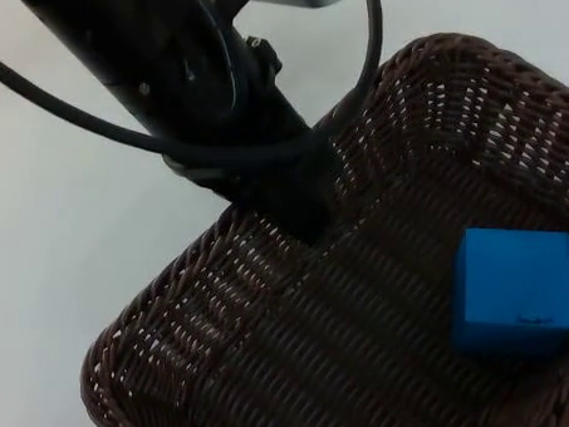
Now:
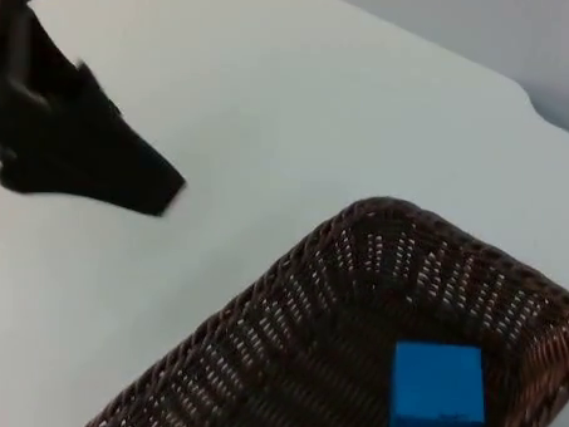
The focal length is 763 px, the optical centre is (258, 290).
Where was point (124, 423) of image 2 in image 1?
[143, 331]
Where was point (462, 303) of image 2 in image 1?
[544, 168]
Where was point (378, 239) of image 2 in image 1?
[440, 88]
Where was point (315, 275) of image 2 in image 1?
[363, 140]
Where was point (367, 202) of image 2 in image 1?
[428, 41]
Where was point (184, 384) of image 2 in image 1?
[209, 282]
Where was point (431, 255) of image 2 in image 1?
[507, 108]
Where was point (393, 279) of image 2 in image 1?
[457, 137]
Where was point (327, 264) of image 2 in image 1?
[376, 125]
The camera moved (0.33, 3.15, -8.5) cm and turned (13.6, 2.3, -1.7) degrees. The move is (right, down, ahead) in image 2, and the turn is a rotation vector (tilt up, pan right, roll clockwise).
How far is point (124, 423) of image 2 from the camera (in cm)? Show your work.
Same point in image 1: (143, 331)
Lens distortion: small
Without the rotation = (143, 331) rotated by (-13.6, -2.3, 1.7) degrees = (102, 515)
Disparity in y = 515 − 423 = 92 px
Pixels from centre = 515 − 290 = 225 px
Depth = (focal length × move down − pixels from centre × move ahead) ÷ disparity = (763 × 3.15 − 225 × (-8.5)) ÷ 92 = (2403.45 − (-1912.5)) ÷ 92 = 4315.95 ÷ 92 = 46.9 cm
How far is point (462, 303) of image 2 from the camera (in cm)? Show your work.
Same point in image 1: (544, 168)
Lens distortion: small
Without the rotation = (544, 168) rotated by (-13.6, -2.3, 1.7) degrees = (508, 359)
Disparity in y = 359 − 303 = 56 px
Pixels from centre = 359 − 290 = 69 px
Depth = (focal length × move down − pixels from centre × move ahead) ÷ disparity = (763 × 3.15 − 69 × (-8.5)) ÷ 56 = (2403.45 − (-586.5)) ÷ 56 = 2989.95 ÷ 56 = 53.4 cm
